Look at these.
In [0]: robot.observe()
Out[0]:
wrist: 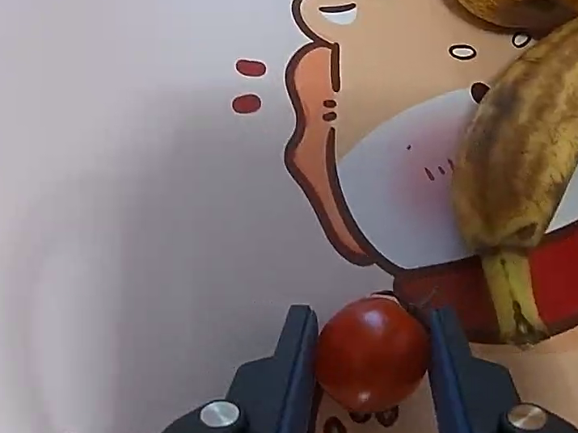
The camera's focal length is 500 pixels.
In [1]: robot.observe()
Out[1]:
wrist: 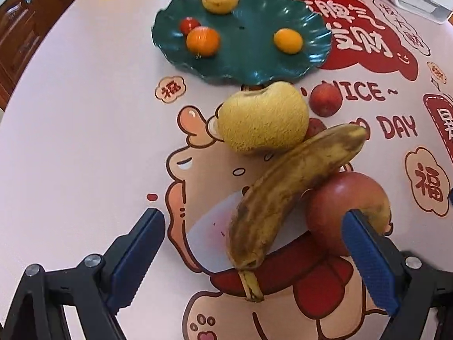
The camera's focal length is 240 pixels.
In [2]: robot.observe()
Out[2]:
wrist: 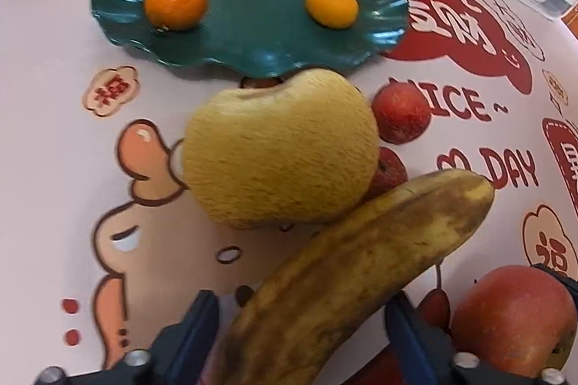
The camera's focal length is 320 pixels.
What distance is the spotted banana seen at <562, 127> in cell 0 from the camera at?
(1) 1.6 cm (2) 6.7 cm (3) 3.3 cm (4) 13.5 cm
4
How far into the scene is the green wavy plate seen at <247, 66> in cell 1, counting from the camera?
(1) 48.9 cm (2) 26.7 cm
2
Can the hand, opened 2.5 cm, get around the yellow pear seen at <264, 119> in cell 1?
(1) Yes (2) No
2
